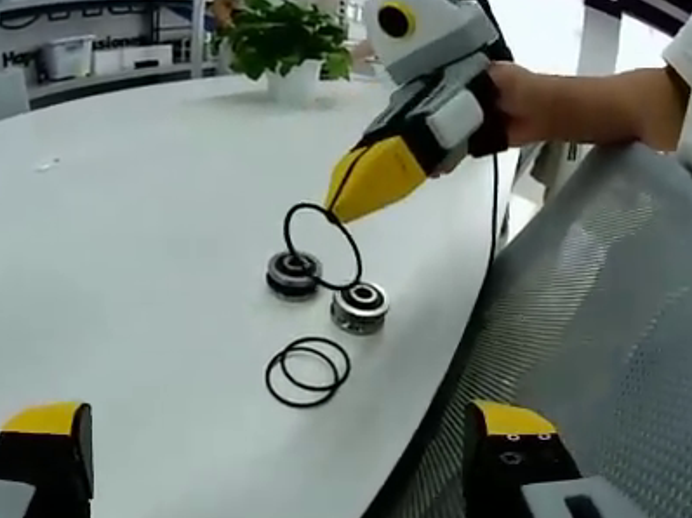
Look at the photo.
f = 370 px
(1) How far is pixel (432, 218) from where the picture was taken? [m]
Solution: Looks like 0.435 metres.
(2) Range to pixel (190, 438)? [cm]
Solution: The depth is 16.6 centimetres.
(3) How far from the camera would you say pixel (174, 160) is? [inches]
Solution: About 18.9 inches.
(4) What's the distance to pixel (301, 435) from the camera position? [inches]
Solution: It's roughly 7.2 inches from the lens.
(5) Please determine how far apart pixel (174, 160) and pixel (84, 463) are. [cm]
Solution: The distance is about 49.0 centimetres.
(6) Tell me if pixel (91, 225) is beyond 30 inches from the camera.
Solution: no
